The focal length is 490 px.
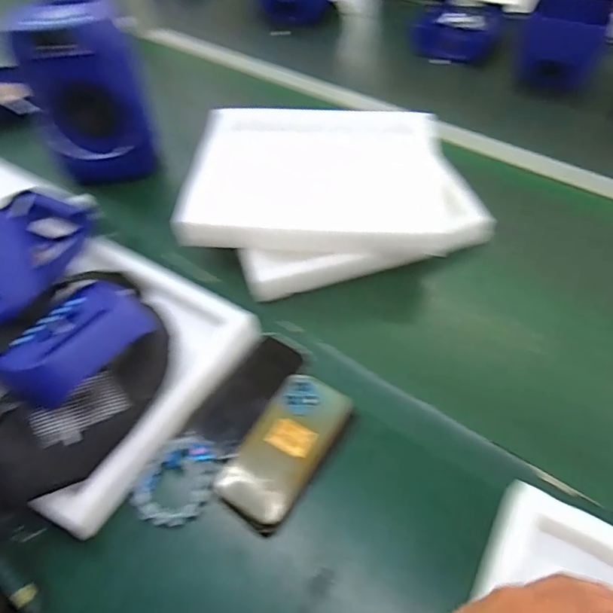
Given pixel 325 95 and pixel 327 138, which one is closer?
pixel 327 138

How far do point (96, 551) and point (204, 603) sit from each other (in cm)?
11.8

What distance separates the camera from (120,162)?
0.853 meters

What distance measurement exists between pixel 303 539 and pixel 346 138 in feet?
1.908

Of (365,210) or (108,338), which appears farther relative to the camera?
(365,210)

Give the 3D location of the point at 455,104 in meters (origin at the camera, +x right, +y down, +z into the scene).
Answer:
(0.362, -0.492, 1.181)

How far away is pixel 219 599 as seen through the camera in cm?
45.0

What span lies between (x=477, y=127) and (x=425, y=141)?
1.580 feet

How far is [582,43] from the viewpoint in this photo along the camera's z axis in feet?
3.404

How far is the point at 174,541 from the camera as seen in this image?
0.479 m

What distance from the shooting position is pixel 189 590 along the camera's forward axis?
0.455 metres

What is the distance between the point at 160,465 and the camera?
0.518 meters

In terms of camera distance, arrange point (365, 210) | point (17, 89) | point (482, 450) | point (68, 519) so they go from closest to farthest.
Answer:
point (68, 519) → point (482, 450) → point (365, 210) → point (17, 89)

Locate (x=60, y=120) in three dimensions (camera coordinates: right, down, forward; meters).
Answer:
(-0.400, -0.304, 0.791)

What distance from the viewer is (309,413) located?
540mm

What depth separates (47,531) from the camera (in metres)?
0.478

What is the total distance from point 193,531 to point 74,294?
12.45 inches

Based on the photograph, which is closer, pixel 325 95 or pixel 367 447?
pixel 367 447

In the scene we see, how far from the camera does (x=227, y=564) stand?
46.8 centimetres

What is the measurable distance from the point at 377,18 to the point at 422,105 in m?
0.386

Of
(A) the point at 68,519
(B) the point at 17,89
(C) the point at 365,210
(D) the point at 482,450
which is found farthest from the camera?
(B) the point at 17,89

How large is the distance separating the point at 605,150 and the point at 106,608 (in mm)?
1191

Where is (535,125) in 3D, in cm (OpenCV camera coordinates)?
(52.5, -41.5, 111.2)
